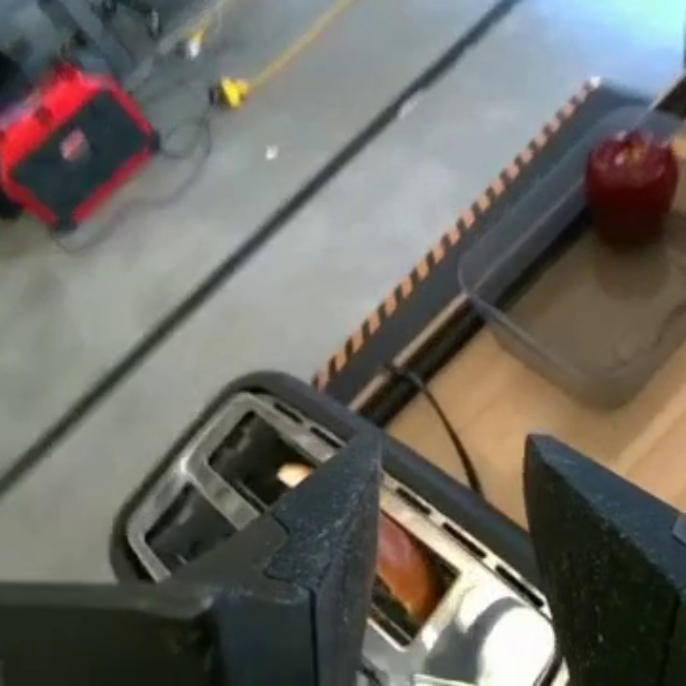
Question: left shift needed to align gripper with the bagel near (391, 559)?
Answer: yes

Question: Is the bagel near (391, 559) beyond where the jaws end up after a 60 mm advance along their pointing direction?
Answer: yes

Question: wrist view, how much up or down to line the jaws with the bagel near (391, 559)?
Answer: The bagel near (391, 559) is 104 mm down.

